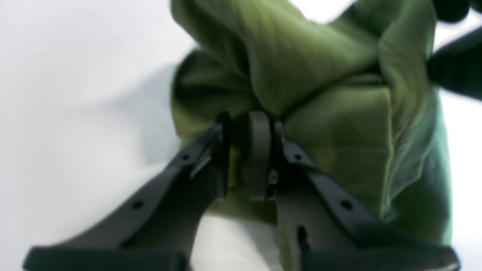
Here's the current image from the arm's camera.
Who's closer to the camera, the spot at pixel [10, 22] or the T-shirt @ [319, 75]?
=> The nearer one is the T-shirt @ [319, 75].
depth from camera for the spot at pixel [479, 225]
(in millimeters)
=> Roughly 152 millimetres.
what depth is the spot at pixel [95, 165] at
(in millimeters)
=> It's 136 millimetres away.
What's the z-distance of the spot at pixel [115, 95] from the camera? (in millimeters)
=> That's 154 millimetres.
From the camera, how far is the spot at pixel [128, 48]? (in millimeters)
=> The depth is 170 millimetres.
